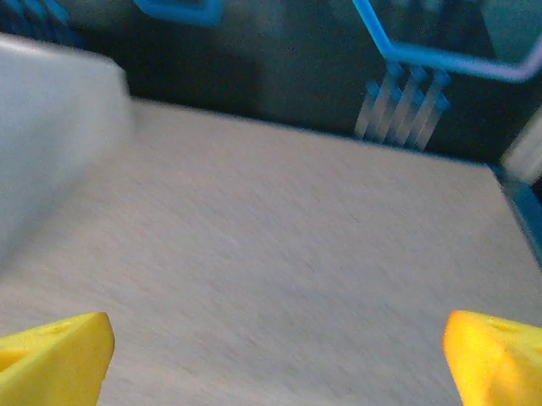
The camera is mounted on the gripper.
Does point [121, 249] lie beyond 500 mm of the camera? no
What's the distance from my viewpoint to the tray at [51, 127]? Close to 363 mm.
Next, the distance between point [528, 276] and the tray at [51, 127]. 592 mm or so.
